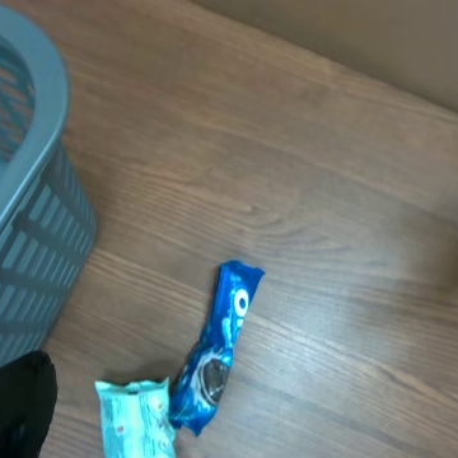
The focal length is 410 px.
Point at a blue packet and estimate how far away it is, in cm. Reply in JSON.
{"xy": [202, 381], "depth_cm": 43.1}
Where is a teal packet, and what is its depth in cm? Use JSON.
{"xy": [136, 428], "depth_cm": 40.9}
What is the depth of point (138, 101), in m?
0.542
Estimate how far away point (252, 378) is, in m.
0.464
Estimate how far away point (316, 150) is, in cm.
55.6
